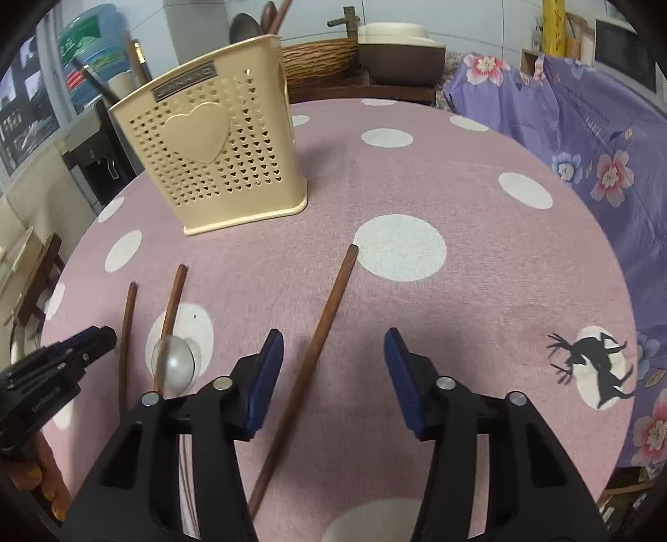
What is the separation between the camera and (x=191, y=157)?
167 millimetres

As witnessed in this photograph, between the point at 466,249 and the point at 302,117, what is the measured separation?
1.248 ft

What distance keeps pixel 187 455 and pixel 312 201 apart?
231mm

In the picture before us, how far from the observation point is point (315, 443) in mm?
112

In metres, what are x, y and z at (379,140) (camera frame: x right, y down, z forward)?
(0.060, -0.171, 0.307)

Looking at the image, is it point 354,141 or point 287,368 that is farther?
point 354,141

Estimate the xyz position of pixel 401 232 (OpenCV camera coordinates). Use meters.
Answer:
(0.053, -0.029, 0.198)

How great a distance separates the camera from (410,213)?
0.689 feet

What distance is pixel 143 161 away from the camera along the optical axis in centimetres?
15.9

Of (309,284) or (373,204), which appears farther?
(373,204)

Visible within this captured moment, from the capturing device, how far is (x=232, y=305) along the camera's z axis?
17.3 cm

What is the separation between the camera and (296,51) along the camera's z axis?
50.8cm

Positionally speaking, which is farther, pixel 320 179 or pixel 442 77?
pixel 442 77

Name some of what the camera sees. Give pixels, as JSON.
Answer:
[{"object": "purple flowered cloth", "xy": [584, 138]}]

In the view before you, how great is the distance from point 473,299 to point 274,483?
0.164 m

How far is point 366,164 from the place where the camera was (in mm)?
269

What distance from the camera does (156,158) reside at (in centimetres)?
16.0

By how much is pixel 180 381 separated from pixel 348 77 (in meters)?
0.853
